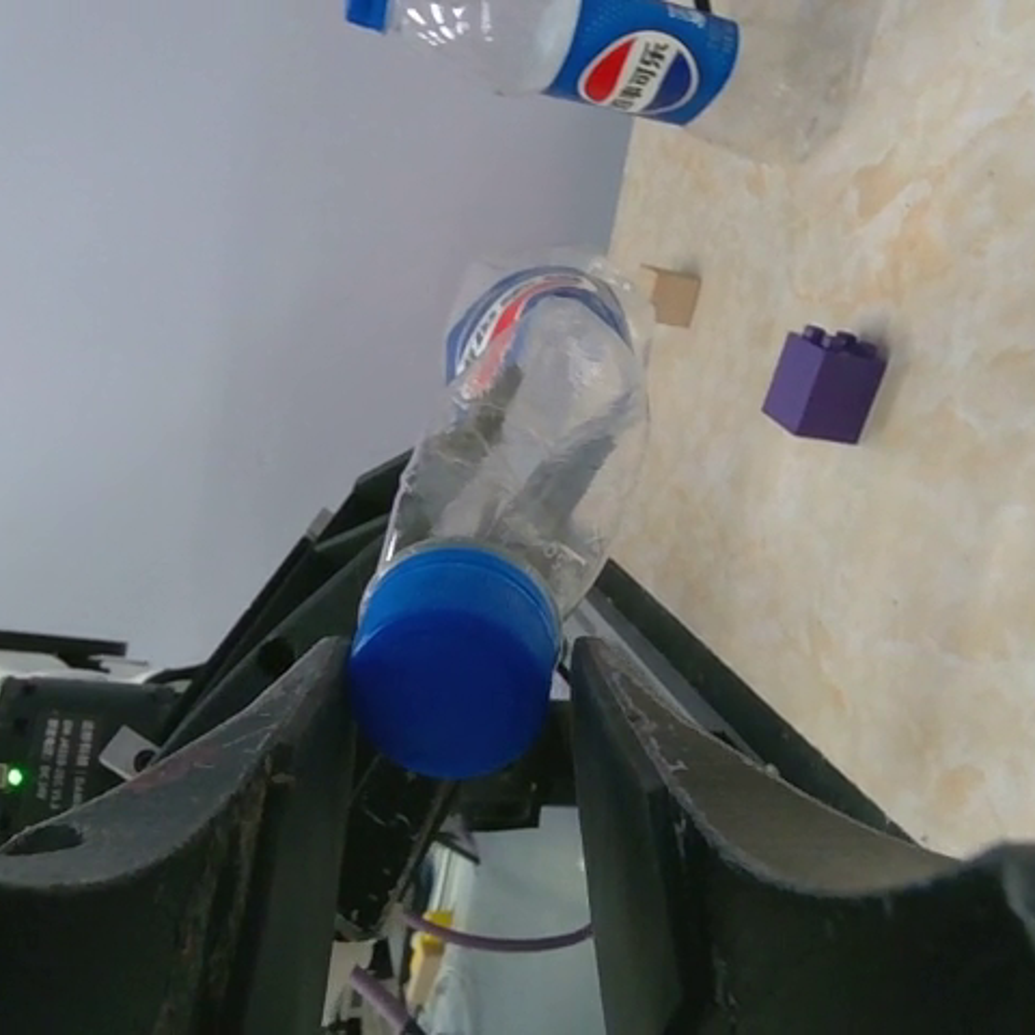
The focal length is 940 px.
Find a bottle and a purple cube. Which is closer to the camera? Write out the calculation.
Bottle: at (525, 464), depth ~ 16.9 cm
Purple cube: at (829, 371), depth ~ 38.8 cm
Compare the depths: 16.9 < 38.8
Closer to the camera: bottle
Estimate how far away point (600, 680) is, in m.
0.119
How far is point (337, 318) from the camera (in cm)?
74.0
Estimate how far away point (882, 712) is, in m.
0.373
